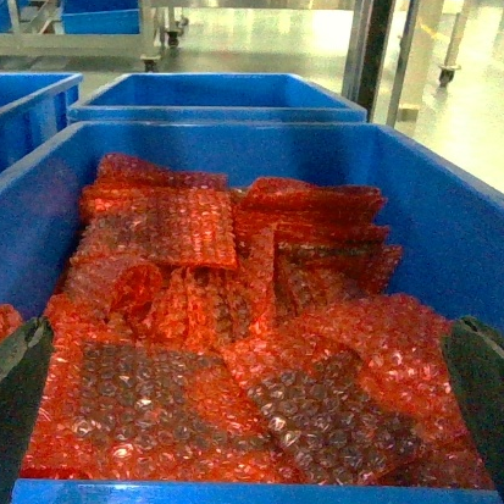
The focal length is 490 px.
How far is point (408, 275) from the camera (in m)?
0.431
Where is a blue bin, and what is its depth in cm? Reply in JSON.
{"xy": [170, 95], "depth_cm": 99.3}
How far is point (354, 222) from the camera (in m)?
0.475
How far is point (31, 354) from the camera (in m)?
0.089
